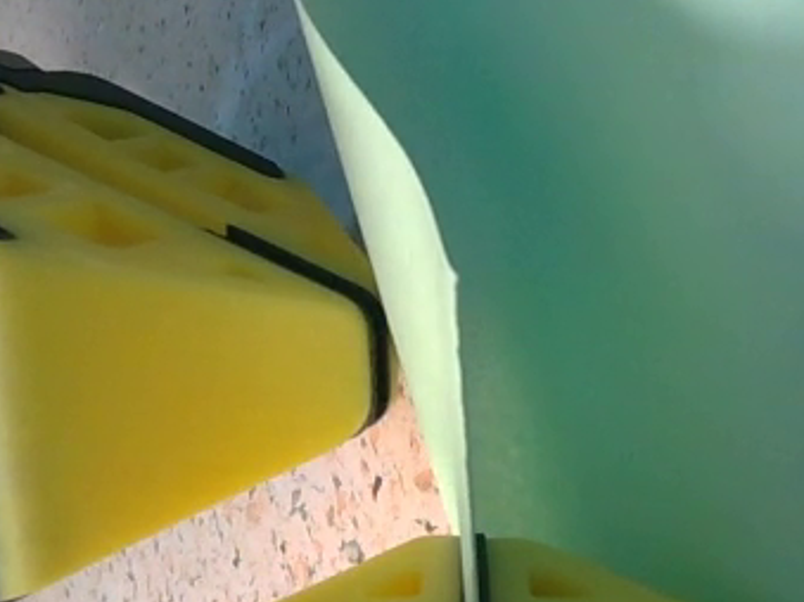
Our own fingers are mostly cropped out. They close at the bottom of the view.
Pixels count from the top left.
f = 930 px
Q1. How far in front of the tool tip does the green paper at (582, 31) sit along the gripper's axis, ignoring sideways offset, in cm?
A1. 3.5 cm

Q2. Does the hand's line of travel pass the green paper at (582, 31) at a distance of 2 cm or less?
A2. Nope

